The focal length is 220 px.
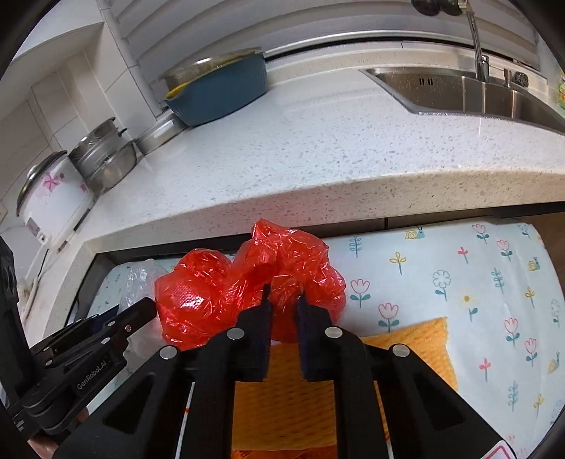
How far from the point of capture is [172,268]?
254 mm

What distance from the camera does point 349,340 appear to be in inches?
2.83

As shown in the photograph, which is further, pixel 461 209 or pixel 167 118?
pixel 167 118

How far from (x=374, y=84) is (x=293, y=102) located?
0.152 m

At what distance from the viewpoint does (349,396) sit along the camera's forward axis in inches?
1.88

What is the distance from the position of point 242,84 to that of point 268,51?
0.272 m

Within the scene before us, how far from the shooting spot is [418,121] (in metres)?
0.170

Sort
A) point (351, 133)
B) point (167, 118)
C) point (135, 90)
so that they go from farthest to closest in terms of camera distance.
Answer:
point (135, 90) > point (167, 118) > point (351, 133)

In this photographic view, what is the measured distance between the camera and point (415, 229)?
0.172 m

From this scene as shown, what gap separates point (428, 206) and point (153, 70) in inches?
37.21

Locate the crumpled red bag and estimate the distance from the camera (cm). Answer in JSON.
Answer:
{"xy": [219, 297], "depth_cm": 13.4}

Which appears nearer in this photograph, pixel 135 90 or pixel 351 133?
pixel 351 133

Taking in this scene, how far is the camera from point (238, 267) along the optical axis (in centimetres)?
13.7

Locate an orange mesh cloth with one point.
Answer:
(406, 339)

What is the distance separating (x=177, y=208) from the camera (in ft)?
0.656

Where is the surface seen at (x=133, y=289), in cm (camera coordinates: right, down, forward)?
(-12.9, 4.4, 15.2)

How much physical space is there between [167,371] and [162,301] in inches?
3.66

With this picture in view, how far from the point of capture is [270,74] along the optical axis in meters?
0.521

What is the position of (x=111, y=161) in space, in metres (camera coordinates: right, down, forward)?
(-0.466, -0.207, 0.430)
